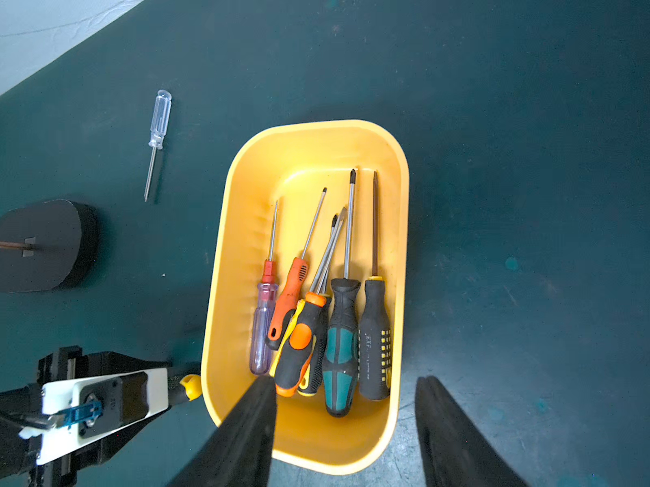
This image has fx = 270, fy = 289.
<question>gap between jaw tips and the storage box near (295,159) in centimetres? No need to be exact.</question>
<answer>24 cm away.</answer>
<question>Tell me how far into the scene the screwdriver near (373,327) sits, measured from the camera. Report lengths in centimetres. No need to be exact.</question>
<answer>24 cm.</answer>
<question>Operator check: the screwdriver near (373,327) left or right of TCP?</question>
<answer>Pretty sure it's right.</answer>
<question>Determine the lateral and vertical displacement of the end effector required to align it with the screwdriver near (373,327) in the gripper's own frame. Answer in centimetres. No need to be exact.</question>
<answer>Shift 3 cm right and 8 cm down.</answer>
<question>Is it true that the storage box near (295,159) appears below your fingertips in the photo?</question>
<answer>No.</answer>
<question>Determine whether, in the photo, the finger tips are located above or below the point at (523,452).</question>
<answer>The finger tips appear above the point at (523,452) in the photo.</answer>
